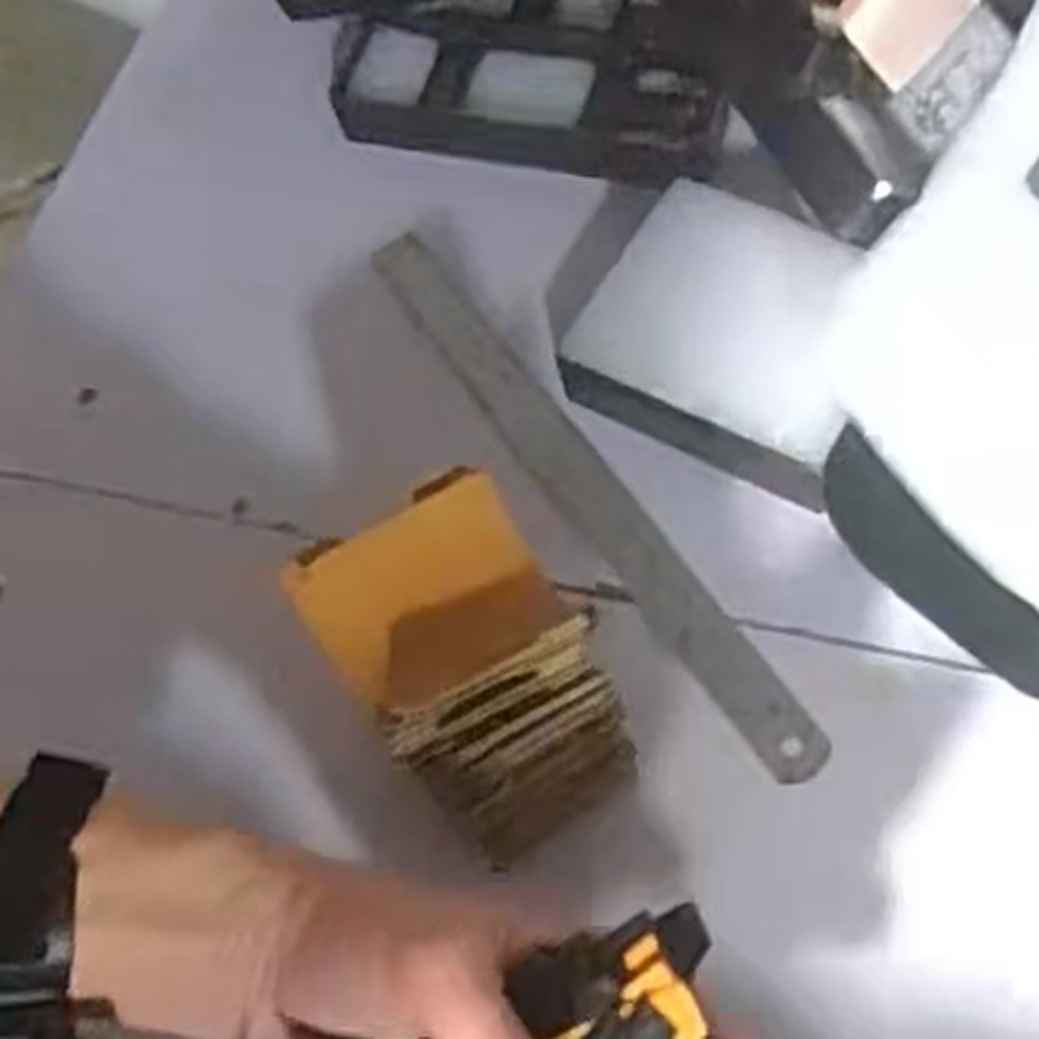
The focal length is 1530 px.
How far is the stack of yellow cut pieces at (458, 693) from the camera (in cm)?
54.6
